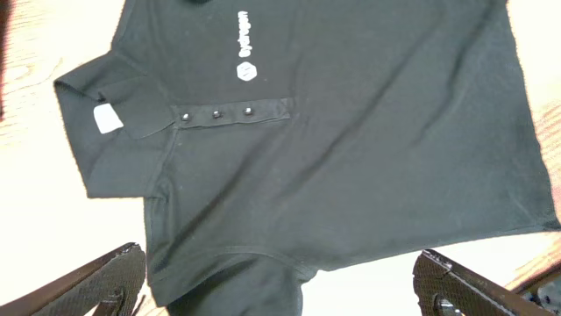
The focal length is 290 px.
Tell which is farther away: the spot at 443,98 or the white neck tag located at 107,118.
=> the spot at 443,98
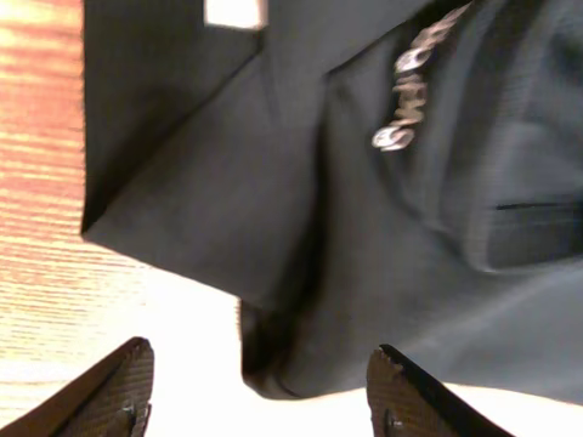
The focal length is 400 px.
Tell which is farther away: the shirt located at 361,243 or the spot at 385,359.
=> the shirt located at 361,243
